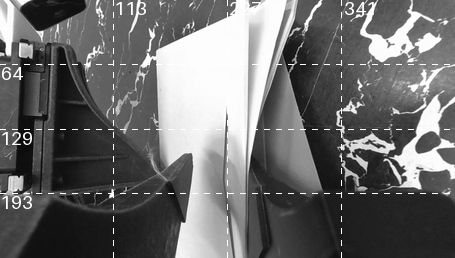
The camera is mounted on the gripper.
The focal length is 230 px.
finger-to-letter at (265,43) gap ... 0.075 metres
